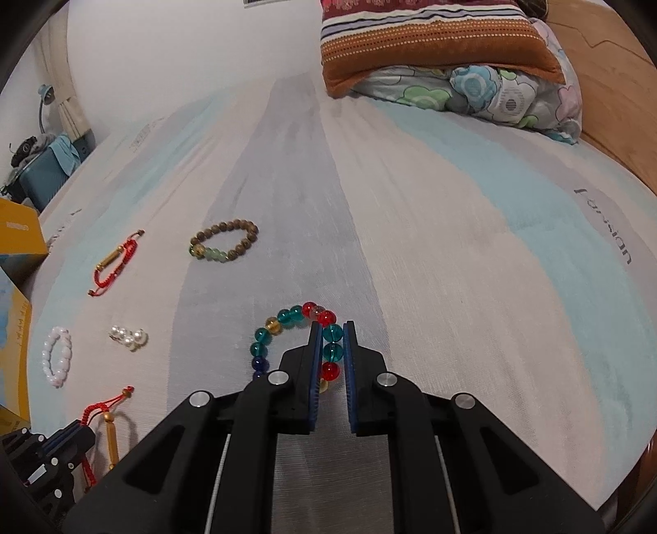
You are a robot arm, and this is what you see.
Of the pair the spot at pixel (399,194) and the spot at pixel (360,404), the one farther out is the spot at pixel (399,194).
Of the spot at pixel (288,456) and the spot at pixel (448,375), the one farther from the camera is the spot at pixel (448,375).
Between the spot at pixel (483,378) and the spot at pixel (316,468), the object deeper in the scene is the spot at pixel (483,378).
In camera coordinates, the spot at pixel (182,119) has a depth of 67.2cm.
The estimated distance from the spot at pixel (360,404) to the spot at pixel (399,194) is 22.1cm.
